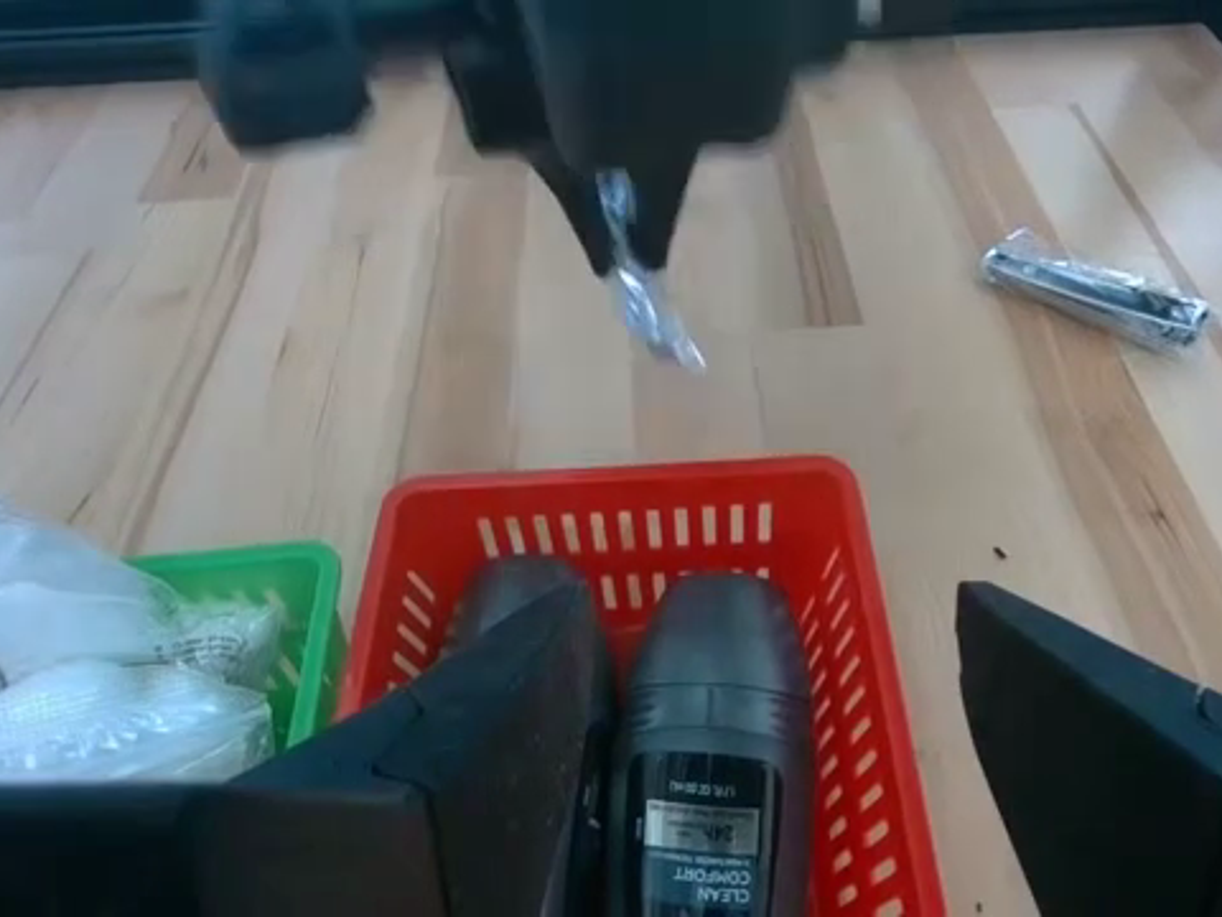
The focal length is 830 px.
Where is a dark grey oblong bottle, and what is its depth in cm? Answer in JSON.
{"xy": [716, 747], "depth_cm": 17.4}
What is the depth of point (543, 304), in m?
0.321
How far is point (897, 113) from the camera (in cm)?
39.8
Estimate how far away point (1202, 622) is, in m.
0.236
